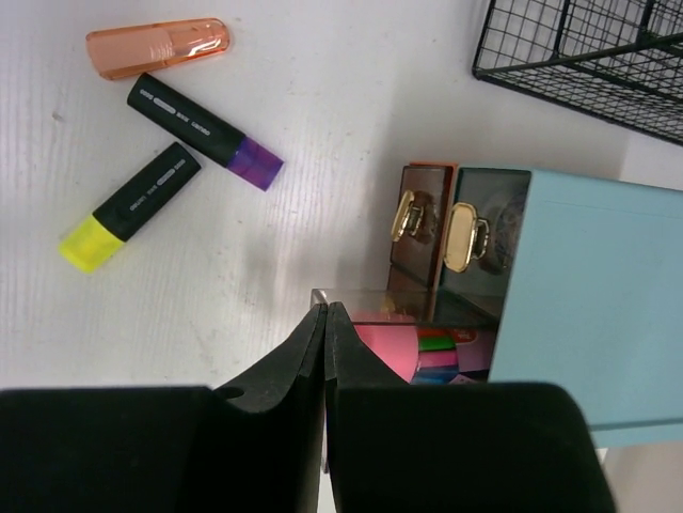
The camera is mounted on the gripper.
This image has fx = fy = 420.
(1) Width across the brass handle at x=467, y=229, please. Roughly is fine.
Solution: The brass handle at x=467, y=229: about 2 centimeters.
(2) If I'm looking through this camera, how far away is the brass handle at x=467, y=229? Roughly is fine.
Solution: That's 23 centimeters.
